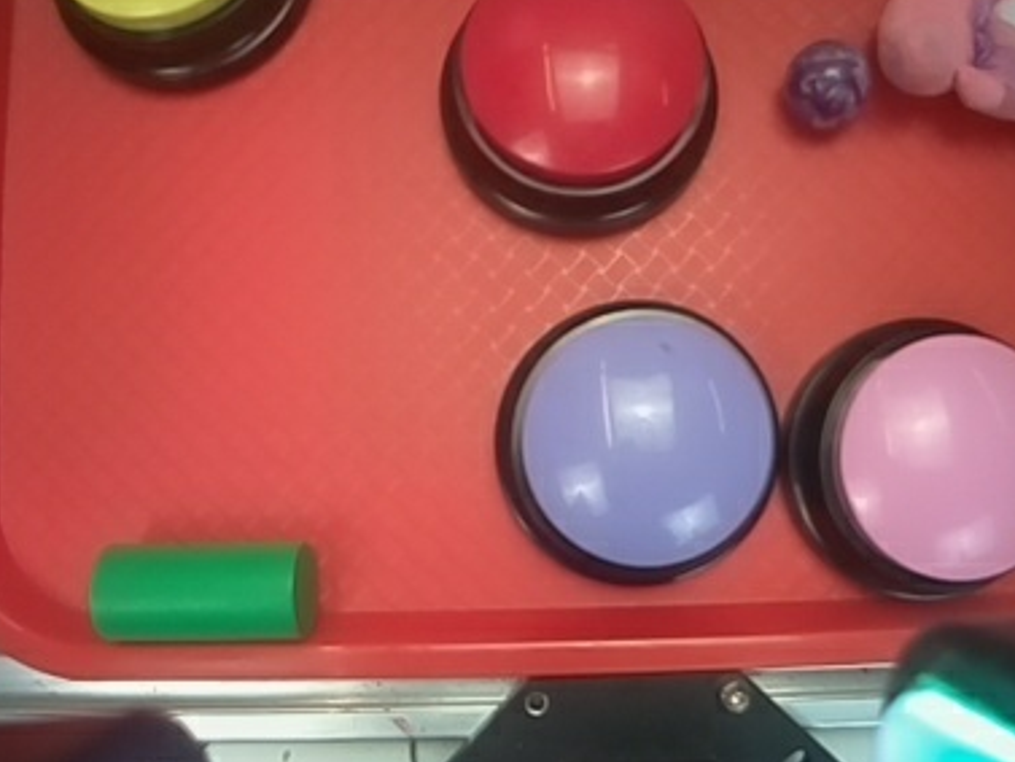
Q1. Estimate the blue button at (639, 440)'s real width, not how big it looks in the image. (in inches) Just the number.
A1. 3.1

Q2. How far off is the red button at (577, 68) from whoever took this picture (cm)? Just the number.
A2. 25.1

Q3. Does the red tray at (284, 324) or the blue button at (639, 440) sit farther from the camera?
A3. red tray

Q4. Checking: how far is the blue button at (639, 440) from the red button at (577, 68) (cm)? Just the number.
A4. 10.7

